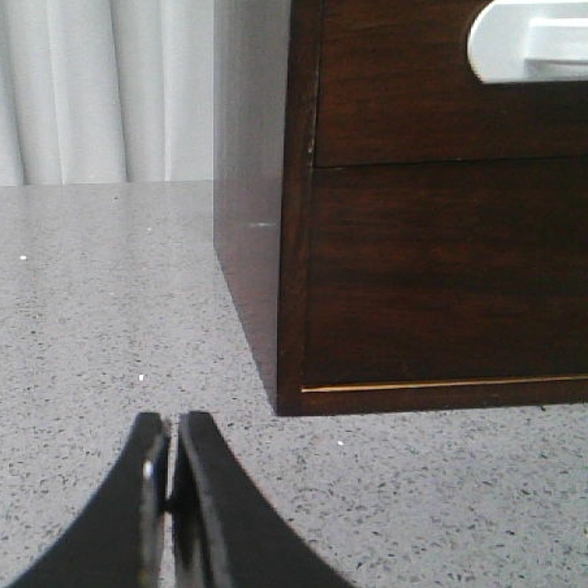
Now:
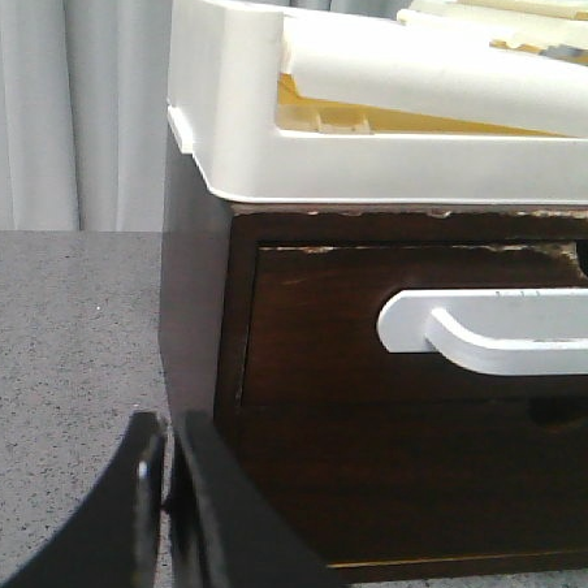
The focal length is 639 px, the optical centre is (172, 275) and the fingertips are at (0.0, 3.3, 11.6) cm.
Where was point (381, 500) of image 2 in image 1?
[482, 294]
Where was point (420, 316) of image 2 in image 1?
[517, 31]
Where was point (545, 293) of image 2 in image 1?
out of view
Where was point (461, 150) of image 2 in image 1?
out of view
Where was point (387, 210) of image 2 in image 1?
out of view
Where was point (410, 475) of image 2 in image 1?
[515, 259]
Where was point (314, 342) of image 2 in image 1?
[394, 76]
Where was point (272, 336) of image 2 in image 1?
[346, 68]
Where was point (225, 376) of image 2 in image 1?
[295, 125]
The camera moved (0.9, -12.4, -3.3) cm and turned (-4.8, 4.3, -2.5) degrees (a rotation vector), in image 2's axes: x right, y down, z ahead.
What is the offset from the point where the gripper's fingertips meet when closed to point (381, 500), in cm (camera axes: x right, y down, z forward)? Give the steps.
Match in image 1: (482, 294)
Lens distortion: small
Without the rotation = (482, 294) rotated by (4.8, -4.3, 2.5) degrees = (425, 253)
Parallax in y = 253 - 500 = -247 px
Pixels from centre = 253 - 275 = -22 px
Depth = (focal length * move down - pixels from centre * move ahead) / parallax = (639 * (-12.4) - (-22) * (-3.3)) / (-247) = (-7923.6 - 72.6) / (-247) = -7996.2 / (-247) = 32.4 cm
Right of the camera: about 10.5 cm
Down from the camera: about 11.2 cm
From the fingertips = (right, down, depth) - fingertips = (10.5, 11.2, 32.4) - (0.0, 3.3, 11.6) = (10.5, 7.9, 20.8) cm
Between the fingers? no
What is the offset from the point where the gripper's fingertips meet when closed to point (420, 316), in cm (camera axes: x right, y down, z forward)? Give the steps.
Match in image 1: (517, 31)
Lens distortion: small
Without the rotation = (517, 31) rotated by (4.8, -4.3, 2.5) degrees = (479, -7)
Parallax in y = -7 - 316 = -323 px
Pixels from centre = -7 - 275 = -282 px
Depth = (focal length * move down - pixels from centre * move ahead) / parallax = (639 * (-12.4) - (-282) * (-3.3)) / (-323) = (-7923.6 - 930.6) / (-323) = -8854.2 / (-323) = 27.4 cm
Right of the camera = (x - centre x) * depth / focal length = (420 - 172) * 27.4 / 639 = 10.6 cm
Down from the camera = (y - centre y) * depth / focal length = (316 - 275) * 27.4 / 639 = 1.8 cm
From the fingertips = (right, down, depth) - fingertips = (10.6, 1.8, 27.4) - (0.0, 3.3, 11.6) = (10.6, -1.5, 15.8) cm
Between the fingers? no
